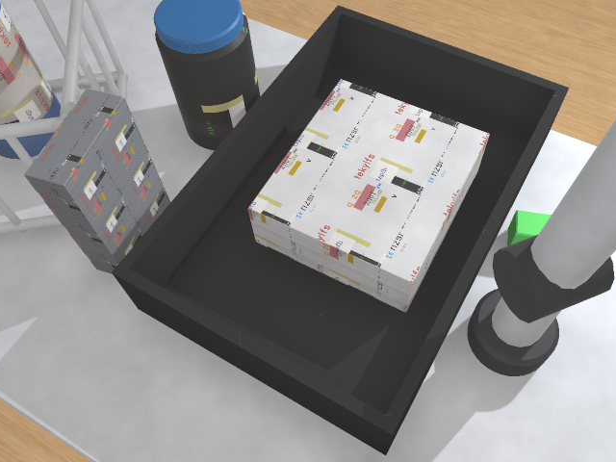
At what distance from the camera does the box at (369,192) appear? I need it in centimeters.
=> 53.8
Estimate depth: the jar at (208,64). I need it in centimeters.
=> 54.1
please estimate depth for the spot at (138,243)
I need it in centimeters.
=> 50.9
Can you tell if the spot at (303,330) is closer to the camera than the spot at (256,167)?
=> Yes.
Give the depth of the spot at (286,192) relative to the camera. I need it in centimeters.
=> 54.2
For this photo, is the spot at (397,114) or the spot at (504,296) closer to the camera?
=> spot at (504,296)
